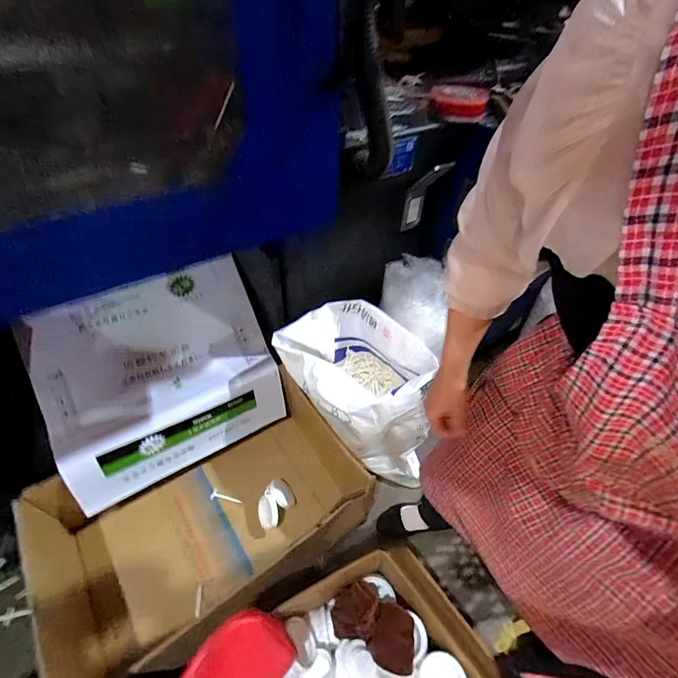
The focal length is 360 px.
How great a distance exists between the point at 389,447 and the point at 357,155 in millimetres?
793

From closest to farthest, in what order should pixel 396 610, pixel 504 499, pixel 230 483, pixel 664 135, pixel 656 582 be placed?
pixel 664 135, pixel 656 582, pixel 504 499, pixel 396 610, pixel 230 483

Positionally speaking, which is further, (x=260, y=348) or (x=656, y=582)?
(x=260, y=348)

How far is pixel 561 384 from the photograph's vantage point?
1.013 feet

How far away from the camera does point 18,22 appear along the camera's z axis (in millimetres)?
358

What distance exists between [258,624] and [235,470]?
1.932 feet

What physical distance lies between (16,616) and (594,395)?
1318 millimetres

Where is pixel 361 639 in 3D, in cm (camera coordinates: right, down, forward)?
(4.2, 56.2, 68.0)

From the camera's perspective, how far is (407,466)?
3.661ft

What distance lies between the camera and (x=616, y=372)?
247 mm

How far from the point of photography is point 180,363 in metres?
1.033

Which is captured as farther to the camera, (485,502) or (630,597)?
(485,502)

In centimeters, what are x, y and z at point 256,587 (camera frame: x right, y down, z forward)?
(-19.9, 60.3, 88.2)

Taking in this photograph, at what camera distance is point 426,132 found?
3.002ft

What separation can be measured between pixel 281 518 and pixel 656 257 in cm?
103.3

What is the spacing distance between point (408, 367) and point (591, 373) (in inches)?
28.49

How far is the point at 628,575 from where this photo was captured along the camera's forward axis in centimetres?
45.2

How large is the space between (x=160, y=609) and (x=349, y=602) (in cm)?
48.2

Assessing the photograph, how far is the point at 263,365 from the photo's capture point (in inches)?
43.47

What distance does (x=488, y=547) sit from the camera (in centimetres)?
60.7

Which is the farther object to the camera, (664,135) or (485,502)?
(485,502)

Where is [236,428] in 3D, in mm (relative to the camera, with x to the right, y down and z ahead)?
(-314, 275, 1117)

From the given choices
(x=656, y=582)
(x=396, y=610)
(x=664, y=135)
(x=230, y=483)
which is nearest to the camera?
(x=664, y=135)
